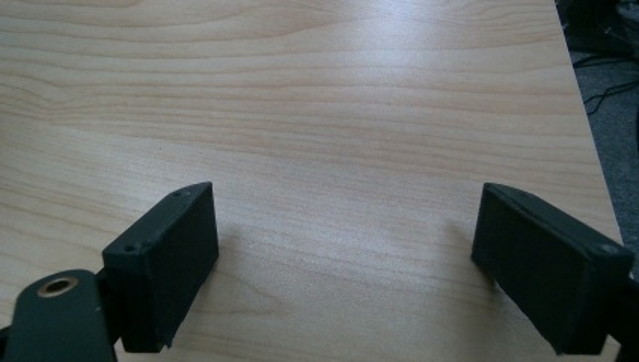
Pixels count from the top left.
deeper of the spot at [433, 32] and the spot at [136, 196]: The spot at [433, 32]
the spot at [385, 184] vs the spot at [579, 35] closest: The spot at [385, 184]
sensor-to-spot at [279, 21] distance: 15.6 centimeters
true distance the spot at [279, 21] to the spot at [433, 32]: 7.3 centimeters
distance from camera to the spot at [365, 33]: 15.2 centimeters
the spot at [23, 80] range from camera: 13.8 centimeters
distance from the spot at [579, 35] to the spot at [365, 33]: 147.7 centimeters
